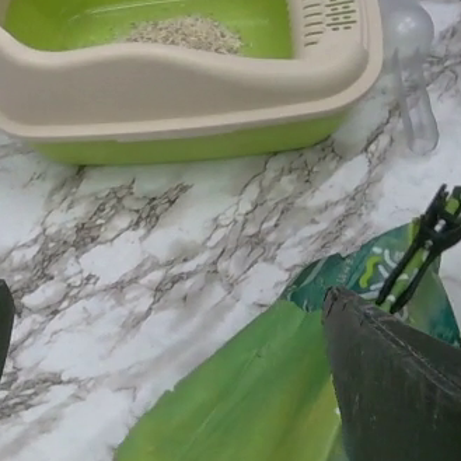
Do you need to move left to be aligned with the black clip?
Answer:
No
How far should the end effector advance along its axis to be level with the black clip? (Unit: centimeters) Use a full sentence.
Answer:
Along the gripper's pointing direction, the black clip lies ahead of the fingertips by 11.0 cm.
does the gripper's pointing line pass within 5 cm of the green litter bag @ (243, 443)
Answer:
No
